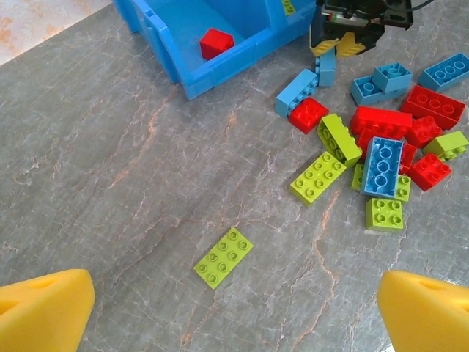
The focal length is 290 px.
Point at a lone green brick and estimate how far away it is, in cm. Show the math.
Pixel: (224, 257)
Opposite edges: (203, 279), (243, 235)
Apparent span = √((243 − 203)² + (279 − 235)²) = 59 px
Physical span ≈ 6.4 cm
Distance from the camera = focal length × physical span / apparent span = 290 × 6.4 / 59 = 31.5 cm
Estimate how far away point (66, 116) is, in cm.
42.0
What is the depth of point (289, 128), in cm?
38.6
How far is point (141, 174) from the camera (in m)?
0.373
